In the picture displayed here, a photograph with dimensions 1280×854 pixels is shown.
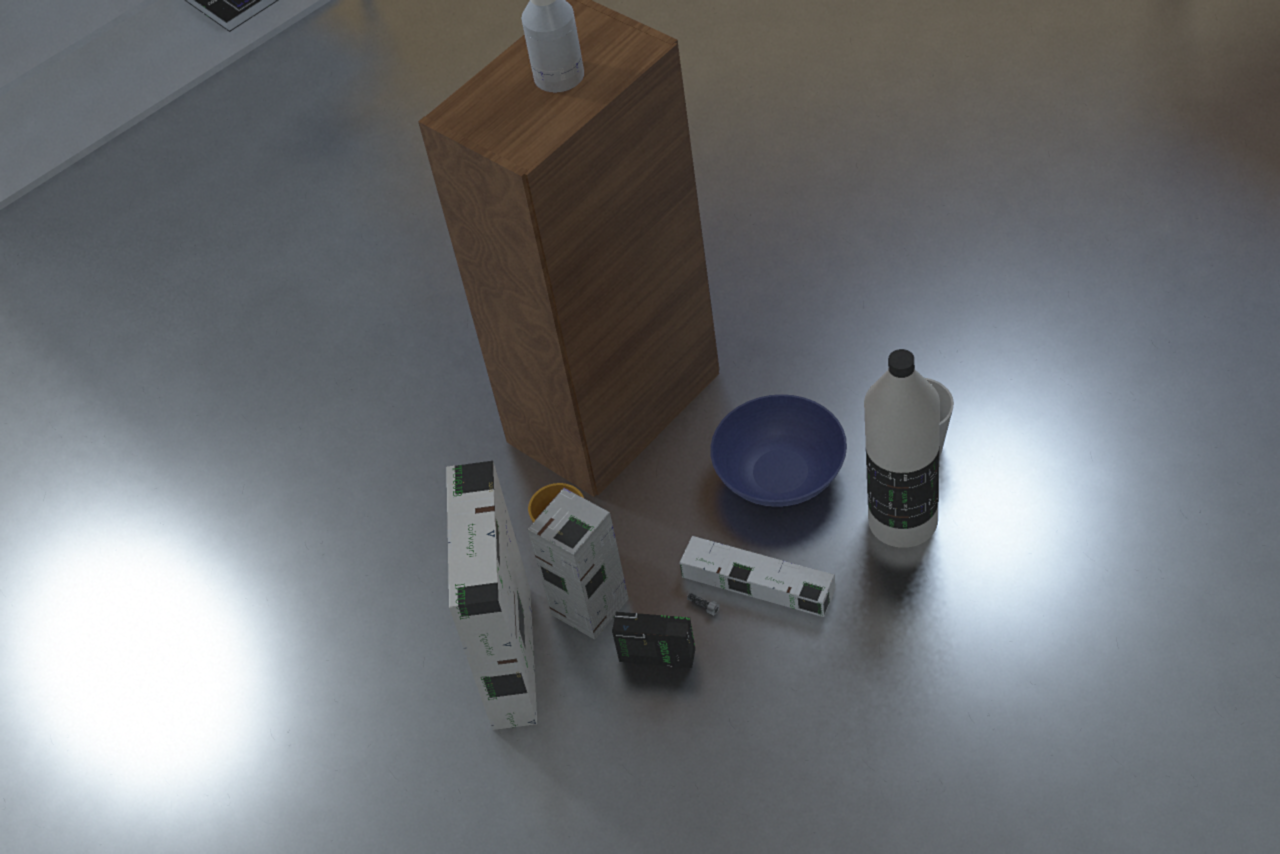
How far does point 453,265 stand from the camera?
2.749 metres

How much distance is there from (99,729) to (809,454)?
37.73 inches

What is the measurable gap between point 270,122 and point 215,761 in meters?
1.151

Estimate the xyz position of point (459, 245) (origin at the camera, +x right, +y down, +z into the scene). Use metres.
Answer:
(-0.213, -0.215, 2.222)

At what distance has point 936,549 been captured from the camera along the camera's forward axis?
2342 millimetres

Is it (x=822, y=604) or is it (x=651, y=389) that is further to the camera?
(x=651, y=389)

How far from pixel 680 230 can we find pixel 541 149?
1.059 ft

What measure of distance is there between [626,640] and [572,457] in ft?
0.925

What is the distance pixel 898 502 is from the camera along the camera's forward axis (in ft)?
7.468

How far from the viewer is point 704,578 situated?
2339mm

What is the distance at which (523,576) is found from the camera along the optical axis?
2317mm

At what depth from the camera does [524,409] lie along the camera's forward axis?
2416 mm

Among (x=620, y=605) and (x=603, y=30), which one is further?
(x=620, y=605)

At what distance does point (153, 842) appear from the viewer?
221.1cm

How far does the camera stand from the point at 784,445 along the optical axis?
97.04 inches

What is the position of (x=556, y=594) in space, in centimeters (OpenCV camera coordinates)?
(-10.2, 20.4, 228.9)

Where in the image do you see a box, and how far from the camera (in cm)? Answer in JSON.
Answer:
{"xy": [654, 639], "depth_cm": 223.6}

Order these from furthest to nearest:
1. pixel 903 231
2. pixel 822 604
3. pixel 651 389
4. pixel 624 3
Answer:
pixel 624 3, pixel 903 231, pixel 651 389, pixel 822 604
